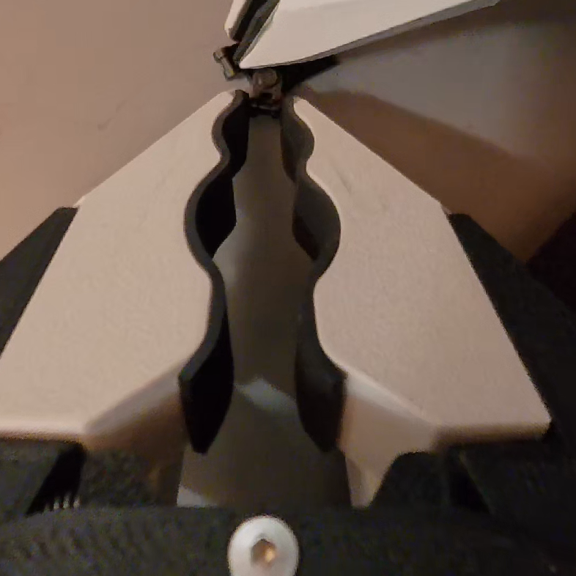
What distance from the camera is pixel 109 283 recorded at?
83mm

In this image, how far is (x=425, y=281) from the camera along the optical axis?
8.5 centimetres

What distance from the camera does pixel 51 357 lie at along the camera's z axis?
7.5cm

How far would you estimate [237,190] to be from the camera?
0.151 m

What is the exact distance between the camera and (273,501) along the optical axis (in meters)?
0.153

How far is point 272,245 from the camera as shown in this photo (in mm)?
152

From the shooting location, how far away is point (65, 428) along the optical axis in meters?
0.068

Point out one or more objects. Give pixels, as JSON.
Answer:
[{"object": "grey table", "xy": [42, 211]}]

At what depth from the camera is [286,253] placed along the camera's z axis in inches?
6.03

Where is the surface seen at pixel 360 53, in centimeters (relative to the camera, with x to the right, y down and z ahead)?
(2.0, -6.6, 15.6)

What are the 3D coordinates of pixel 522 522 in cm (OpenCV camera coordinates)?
(2.2, 2.1, 6.3)
